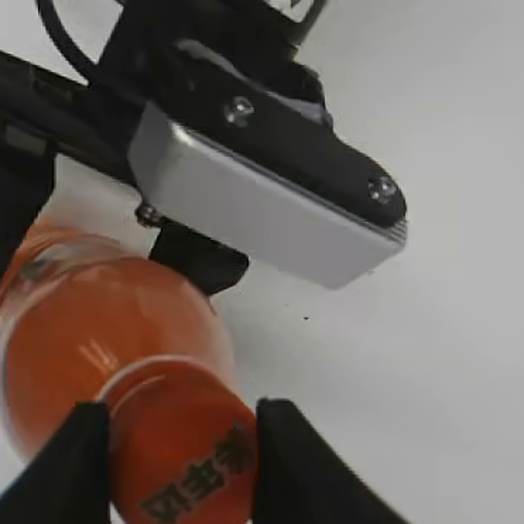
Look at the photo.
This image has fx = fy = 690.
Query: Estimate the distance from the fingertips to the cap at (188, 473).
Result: 0.9 centimeters
